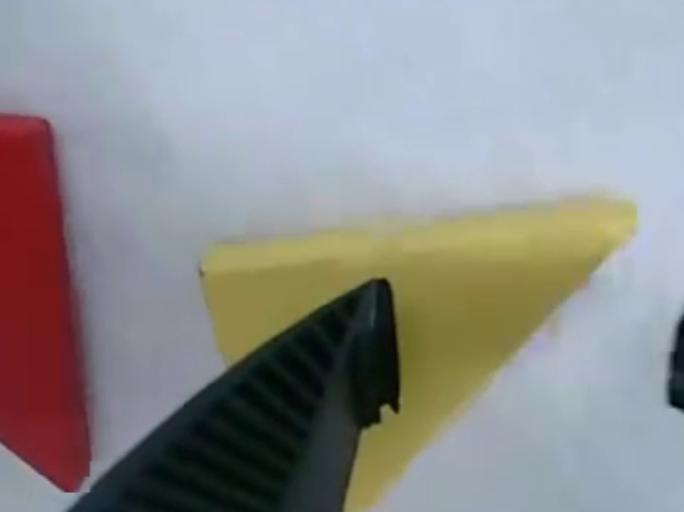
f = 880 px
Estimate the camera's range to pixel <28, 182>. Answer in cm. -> Somewhere near 14.1 cm.
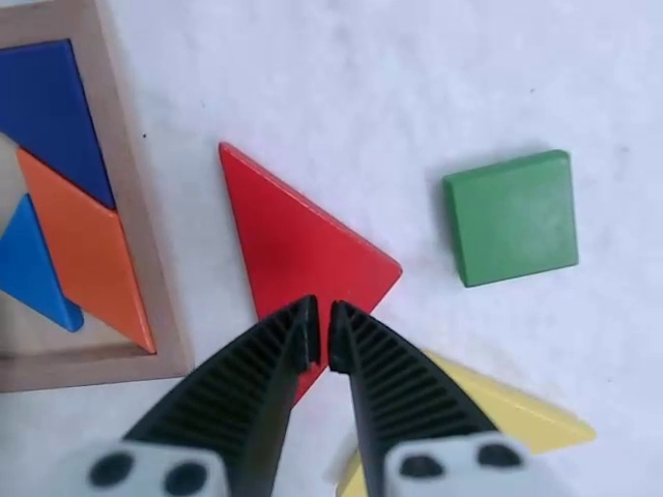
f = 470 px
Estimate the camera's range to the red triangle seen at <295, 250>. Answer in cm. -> Somewhere near 14.6 cm.
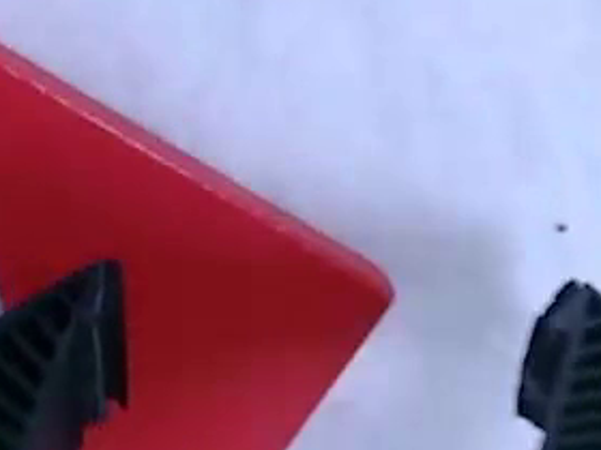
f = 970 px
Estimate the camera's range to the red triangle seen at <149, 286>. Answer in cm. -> Somewhere near 12.7 cm.
